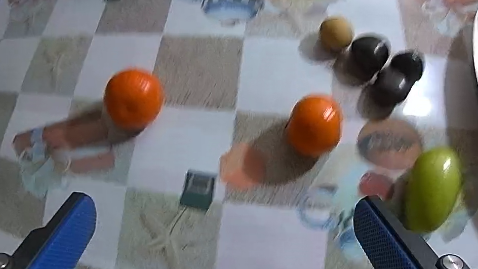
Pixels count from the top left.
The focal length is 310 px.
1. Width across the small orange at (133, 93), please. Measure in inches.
1.5 in.
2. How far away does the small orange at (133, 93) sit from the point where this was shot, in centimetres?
19.0 cm.
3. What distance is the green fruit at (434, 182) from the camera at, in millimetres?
147 mm.
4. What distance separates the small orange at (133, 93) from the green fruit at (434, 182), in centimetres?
19.2 cm.
